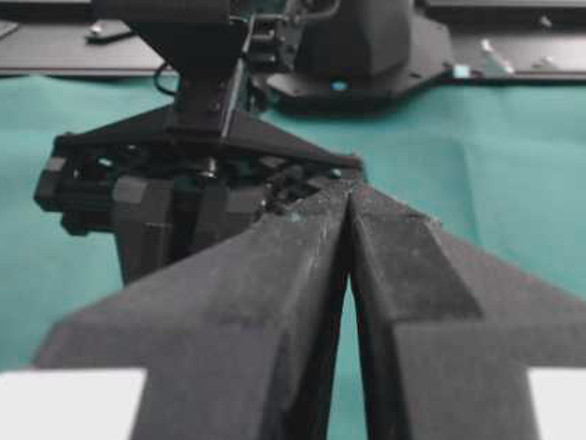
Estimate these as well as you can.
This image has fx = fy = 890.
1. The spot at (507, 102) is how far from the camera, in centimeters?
67.2 centimeters
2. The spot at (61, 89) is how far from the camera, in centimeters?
68.8 centimeters
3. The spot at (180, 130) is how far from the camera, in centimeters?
34.9 centimeters
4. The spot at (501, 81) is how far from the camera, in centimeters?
69.5 centimeters
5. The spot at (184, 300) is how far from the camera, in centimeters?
6.9 centimeters
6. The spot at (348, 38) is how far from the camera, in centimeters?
65.6 centimeters
